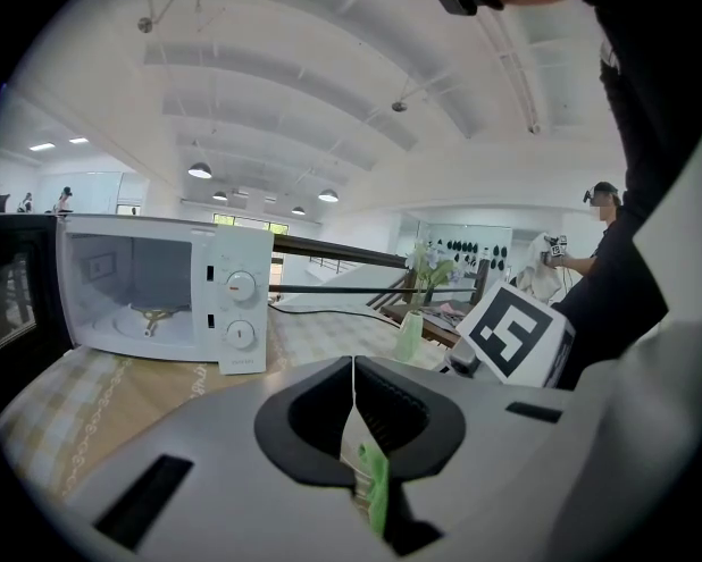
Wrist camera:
**Question:** how far pixel [314, 122] from pixel [426, 181]
Answer in m.
**Answer:** 2.59 m

**Question:** Could you estimate how far pixel [260, 347] is from the camera, in m?
**Answer:** 0.25 m

**Question:** From the camera, how far is pixel [257, 410], in m?
**Answer:** 0.05 m

**Question:** I need to know: is pixel [470, 203] over 1.4 m from the camera? Yes or no?
**Answer:** yes

**Question:** Ranking pixel [314, 122] and pixel [343, 140] by distance from the camera, which comes out farther?
**Answer:** pixel [343, 140]

**Question:** How far is pixel [407, 195] from me, looking through this camera, in m?
**Answer:** 3.35 m

**Question:** Give me the depth of pixel [426, 181]. Answer in m.
**Answer:** 2.95 m

